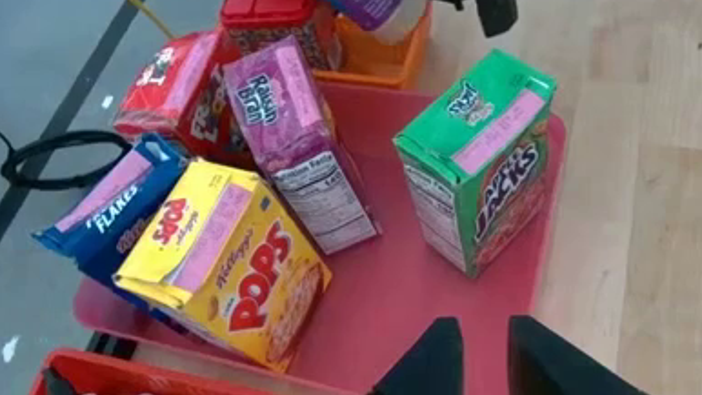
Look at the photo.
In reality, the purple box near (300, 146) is 40 millimetres wide.
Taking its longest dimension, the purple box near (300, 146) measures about 131 millimetres.
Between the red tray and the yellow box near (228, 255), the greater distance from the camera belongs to the red tray.
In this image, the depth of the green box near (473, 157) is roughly 271 millimetres.
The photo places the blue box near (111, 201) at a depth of 281 millimetres.
